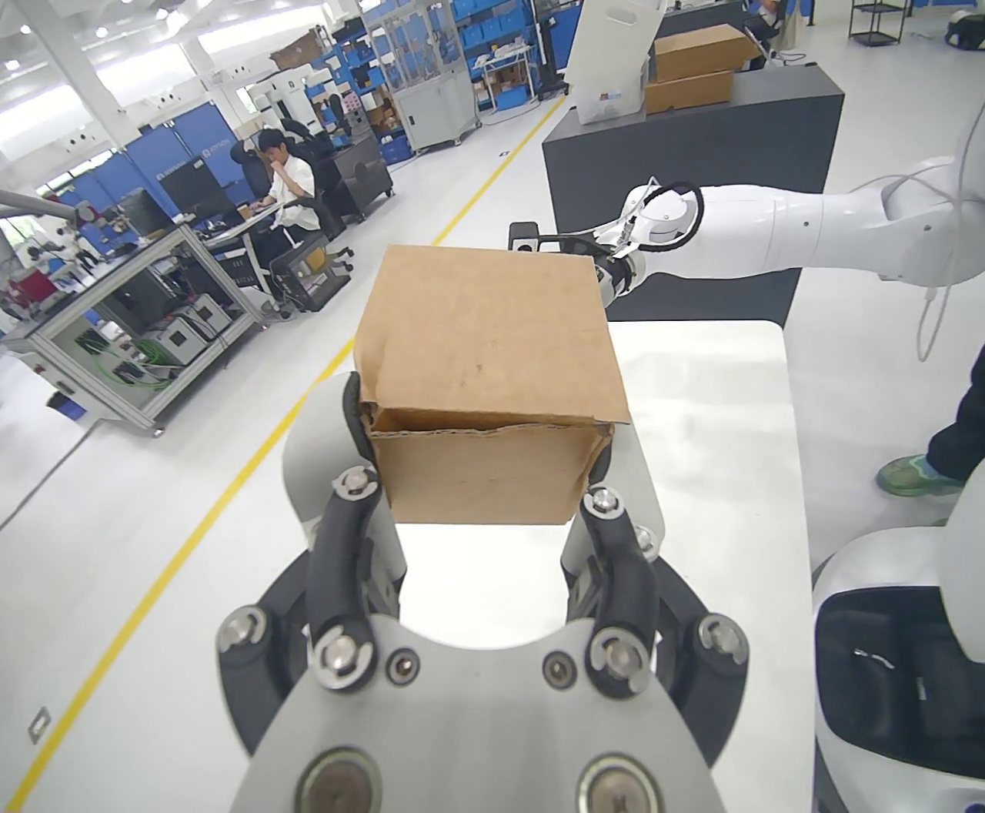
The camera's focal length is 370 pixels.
### I'm wondering how far the carton @ (493, 361) is from the dark cabinet @ (693, 155).
1213 mm

### quick check: the carton @ (493, 361) or the dark cabinet @ (693, 155) closer to cam?
the carton

### Determine the physical width of the carton @ (493, 361).
71 mm

### How far does the carton @ (493, 361) extend at its longest?
100 mm

